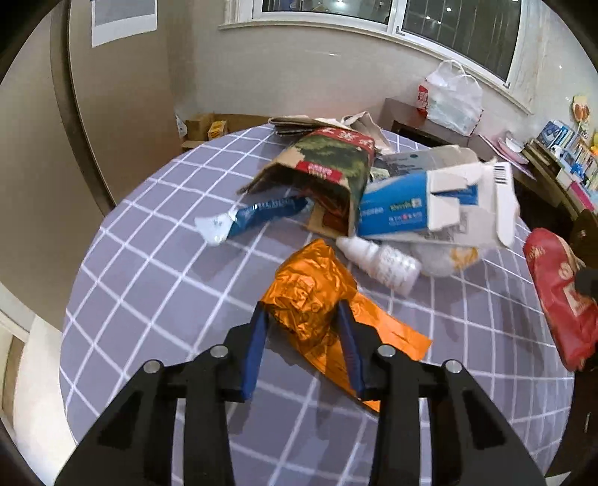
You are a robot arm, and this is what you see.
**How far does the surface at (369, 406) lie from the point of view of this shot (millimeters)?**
around 98 millimeters

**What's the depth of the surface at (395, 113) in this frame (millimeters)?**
around 642 millimeters

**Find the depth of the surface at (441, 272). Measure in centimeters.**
around 13.4 centimeters

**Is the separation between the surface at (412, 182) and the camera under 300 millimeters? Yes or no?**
yes

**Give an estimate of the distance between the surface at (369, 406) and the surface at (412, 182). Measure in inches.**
around 5.5 inches

